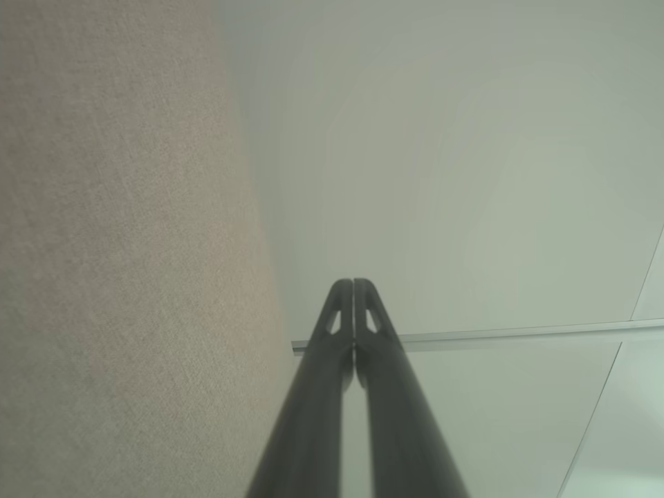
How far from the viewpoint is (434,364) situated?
3.226 ft

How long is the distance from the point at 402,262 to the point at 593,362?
0.626m

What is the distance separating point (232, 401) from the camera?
1.006 ft

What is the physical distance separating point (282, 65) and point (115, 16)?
17.79 inches

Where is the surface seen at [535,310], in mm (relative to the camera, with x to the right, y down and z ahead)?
(526, 159, 832)

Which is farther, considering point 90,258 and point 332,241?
point 332,241

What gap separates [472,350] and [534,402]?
28.5cm

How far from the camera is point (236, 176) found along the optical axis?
37.5cm

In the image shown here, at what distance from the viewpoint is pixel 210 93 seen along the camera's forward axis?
33.3 cm

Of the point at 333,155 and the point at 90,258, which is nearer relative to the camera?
the point at 90,258

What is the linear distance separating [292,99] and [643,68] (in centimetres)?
62.7

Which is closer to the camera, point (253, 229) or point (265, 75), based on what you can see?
point (253, 229)

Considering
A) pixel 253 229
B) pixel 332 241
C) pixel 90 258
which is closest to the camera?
pixel 90 258

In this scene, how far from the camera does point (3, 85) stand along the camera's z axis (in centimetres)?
14.3

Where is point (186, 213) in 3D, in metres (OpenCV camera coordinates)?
(-0.109, -0.026, 0.264)

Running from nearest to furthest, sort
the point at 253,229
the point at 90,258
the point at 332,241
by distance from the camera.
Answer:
the point at 90,258, the point at 253,229, the point at 332,241

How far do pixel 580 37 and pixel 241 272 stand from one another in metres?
0.675

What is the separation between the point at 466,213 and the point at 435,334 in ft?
1.240

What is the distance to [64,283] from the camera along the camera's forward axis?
163 millimetres

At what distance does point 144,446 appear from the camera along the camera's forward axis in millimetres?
201

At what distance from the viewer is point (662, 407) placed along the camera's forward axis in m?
0.875

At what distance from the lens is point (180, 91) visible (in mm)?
274

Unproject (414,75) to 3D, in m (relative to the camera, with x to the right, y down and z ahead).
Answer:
(0.146, -0.307, 0.599)
